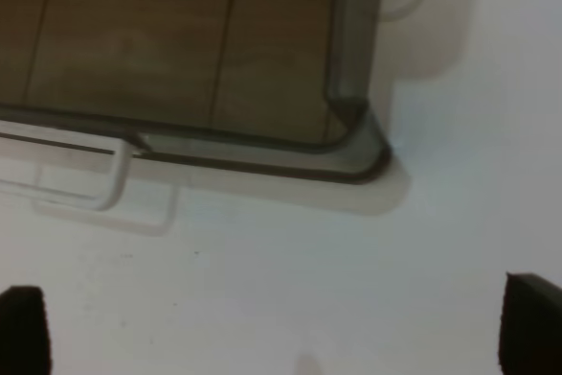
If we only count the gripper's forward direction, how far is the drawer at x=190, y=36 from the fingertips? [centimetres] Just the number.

25.0

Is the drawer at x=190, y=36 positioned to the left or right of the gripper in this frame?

left

